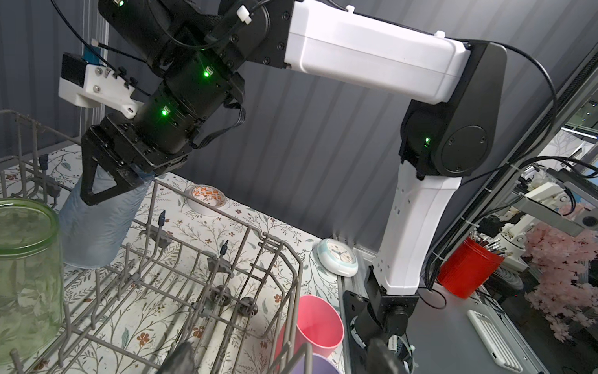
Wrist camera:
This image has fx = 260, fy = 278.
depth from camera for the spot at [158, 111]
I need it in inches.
approximately 10.6 inches
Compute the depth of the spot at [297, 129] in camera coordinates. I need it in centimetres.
approximately 67.5 centimetres
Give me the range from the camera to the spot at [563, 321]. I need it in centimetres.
approximately 242.2 centimetres
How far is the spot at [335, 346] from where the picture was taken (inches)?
approximately 13.6 inches
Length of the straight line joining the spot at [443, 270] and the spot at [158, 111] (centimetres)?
approximately 83.2 centimetres
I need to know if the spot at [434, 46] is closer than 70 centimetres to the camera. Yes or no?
yes
